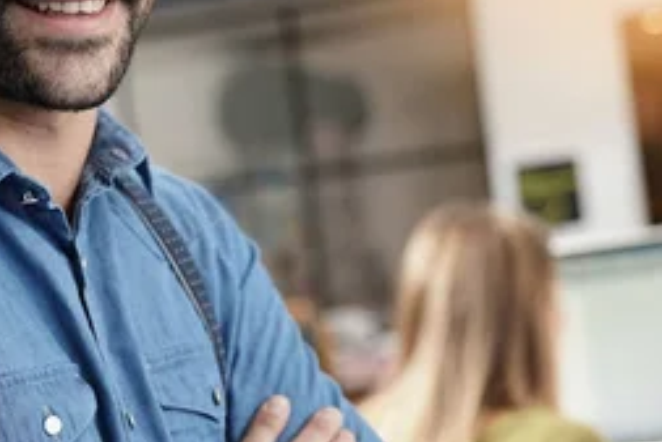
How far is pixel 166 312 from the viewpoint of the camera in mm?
1342

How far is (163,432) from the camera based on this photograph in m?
1.28

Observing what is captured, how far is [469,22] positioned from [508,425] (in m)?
5.36

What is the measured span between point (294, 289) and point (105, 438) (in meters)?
6.92

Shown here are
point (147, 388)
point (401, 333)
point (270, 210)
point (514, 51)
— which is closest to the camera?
point (147, 388)

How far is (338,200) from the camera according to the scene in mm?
8199

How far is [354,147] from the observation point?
26.9 feet

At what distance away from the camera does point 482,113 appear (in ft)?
24.1

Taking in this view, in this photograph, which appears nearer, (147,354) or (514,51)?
(147,354)

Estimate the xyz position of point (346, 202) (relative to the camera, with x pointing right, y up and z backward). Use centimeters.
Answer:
(7, 9, -819)

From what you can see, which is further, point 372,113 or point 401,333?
point 372,113

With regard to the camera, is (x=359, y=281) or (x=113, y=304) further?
(x=359, y=281)

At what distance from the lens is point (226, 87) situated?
27.4ft

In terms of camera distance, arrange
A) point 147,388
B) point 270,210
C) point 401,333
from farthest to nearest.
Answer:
1. point 270,210
2. point 401,333
3. point 147,388

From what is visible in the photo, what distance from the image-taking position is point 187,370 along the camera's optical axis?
134 centimetres

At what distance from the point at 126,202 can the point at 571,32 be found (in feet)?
18.6

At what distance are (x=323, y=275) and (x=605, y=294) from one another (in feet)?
17.3

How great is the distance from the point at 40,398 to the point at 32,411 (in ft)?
0.04

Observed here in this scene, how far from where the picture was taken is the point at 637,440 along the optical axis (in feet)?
9.48

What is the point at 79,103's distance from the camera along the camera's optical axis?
1.25m

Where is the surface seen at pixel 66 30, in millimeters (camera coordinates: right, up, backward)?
(-185, 134, -1219)

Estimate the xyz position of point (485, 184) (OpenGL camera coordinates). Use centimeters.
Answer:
(68, 16, -788)

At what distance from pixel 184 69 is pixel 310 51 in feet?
2.18
